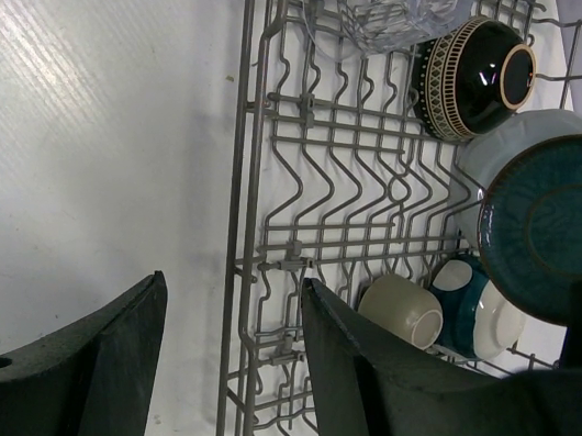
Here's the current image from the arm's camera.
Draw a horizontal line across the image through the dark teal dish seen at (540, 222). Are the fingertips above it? No.
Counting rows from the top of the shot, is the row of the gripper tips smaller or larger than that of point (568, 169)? The row number is larger for the gripper tips.
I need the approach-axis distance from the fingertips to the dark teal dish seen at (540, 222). 0.153 meters forward.
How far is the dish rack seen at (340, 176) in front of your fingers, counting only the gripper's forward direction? It's 0.198 meters.
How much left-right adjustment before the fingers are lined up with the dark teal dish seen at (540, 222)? 0.244 meters to the right, approximately.
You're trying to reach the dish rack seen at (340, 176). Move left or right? Right, as far as I can tell.
